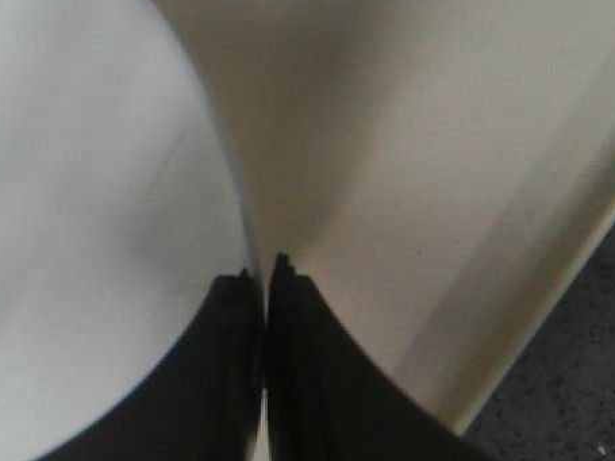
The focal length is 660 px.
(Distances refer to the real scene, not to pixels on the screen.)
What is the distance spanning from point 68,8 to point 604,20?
125mm

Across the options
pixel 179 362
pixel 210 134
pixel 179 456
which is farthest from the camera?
pixel 210 134

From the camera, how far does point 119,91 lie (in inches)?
5.93

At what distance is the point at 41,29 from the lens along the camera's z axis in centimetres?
15.0

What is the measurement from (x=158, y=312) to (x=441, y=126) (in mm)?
82

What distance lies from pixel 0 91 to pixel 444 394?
0.132 metres

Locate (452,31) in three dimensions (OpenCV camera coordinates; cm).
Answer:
(3.5, -4.8, 16.1)

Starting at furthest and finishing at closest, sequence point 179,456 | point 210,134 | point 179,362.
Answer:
point 210,134
point 179,362
point 179,456

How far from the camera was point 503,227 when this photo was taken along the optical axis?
0.166 m

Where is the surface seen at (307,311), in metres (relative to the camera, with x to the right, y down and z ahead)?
(0.000, 0.013, 0.106)

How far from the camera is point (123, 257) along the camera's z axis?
6.20 inches

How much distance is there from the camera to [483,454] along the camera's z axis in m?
0.071

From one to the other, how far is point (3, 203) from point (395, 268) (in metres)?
0.099

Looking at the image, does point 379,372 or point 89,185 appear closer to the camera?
point 379,372

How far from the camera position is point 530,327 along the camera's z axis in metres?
0.169

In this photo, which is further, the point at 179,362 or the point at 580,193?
the point at 580,193

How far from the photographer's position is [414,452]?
7.0 centimetres

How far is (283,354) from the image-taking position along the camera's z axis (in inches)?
3.96

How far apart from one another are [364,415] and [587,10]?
0.122 metres

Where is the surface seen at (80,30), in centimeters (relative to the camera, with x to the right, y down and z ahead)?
(-5.3, -4.6, 14.9)

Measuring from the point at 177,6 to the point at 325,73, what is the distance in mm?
43

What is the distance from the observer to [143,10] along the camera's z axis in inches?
5.99

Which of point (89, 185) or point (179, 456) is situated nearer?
point (179, 456)
